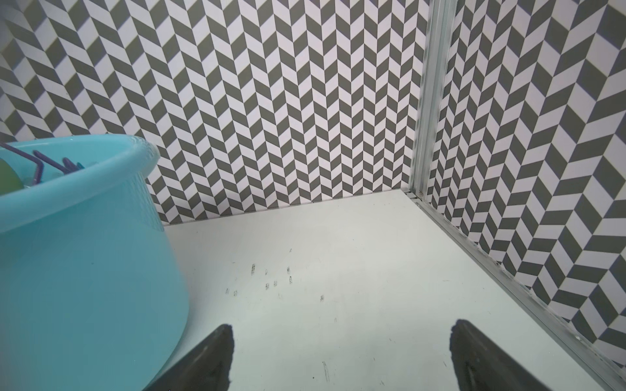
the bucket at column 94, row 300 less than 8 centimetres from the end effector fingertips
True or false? False.
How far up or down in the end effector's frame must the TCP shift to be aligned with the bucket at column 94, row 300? 2.6 centimetres down.
